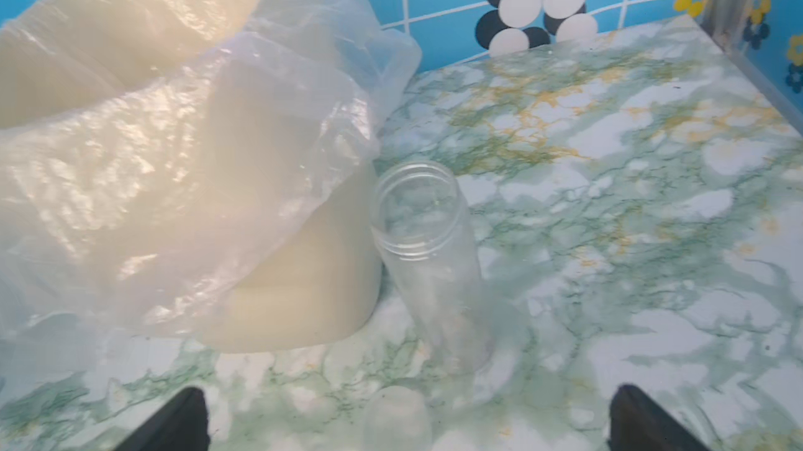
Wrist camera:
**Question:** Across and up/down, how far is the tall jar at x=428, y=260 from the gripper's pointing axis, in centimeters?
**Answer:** 1.5 centimeters right, then 4.5 centimeters down.

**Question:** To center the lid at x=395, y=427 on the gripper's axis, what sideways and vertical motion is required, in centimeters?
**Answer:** 0.3 centimeters left, then 20.6 centimeters down.

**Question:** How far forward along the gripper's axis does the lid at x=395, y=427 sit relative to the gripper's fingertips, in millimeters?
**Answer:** 134 millimeters.

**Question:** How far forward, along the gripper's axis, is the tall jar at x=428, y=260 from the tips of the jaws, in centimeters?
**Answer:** 11.1 centimeters.

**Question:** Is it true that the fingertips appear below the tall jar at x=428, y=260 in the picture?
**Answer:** Yes.

